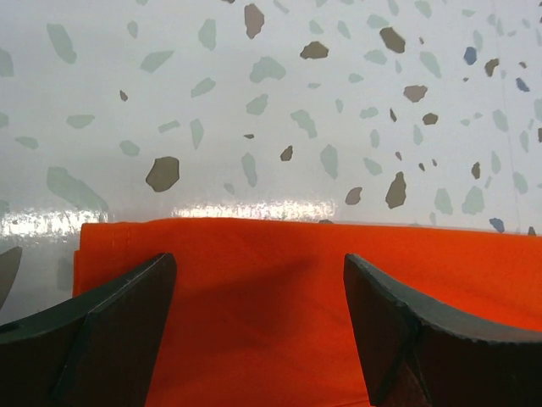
Input: For this image, determine the depth of the point at x=231, y=390. Answer in centimeters.
Output: 16.0
Input: So is the point at x=275, y=367 further from the camera than 9 cm, would you say? Answer yes or no.
Output: Yes
Input: Depth reading at the point at x=433, y=250 in centimeters?
Output: 20.5
